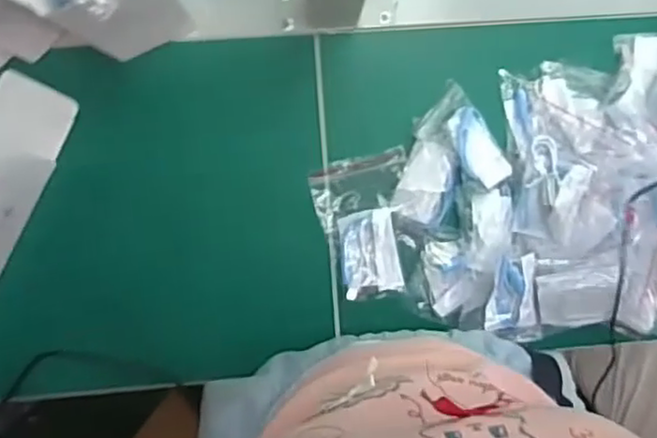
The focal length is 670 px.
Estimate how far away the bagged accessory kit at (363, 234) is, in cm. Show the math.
Opposite edges: (357, 158), (357, 301)
True span ≈ 12.6 cm
Apparent span = 301 - 158 = 143 px
Distance = focal length · true span / apparent span = 670 · 12.6 / 143 = 59.0 cm
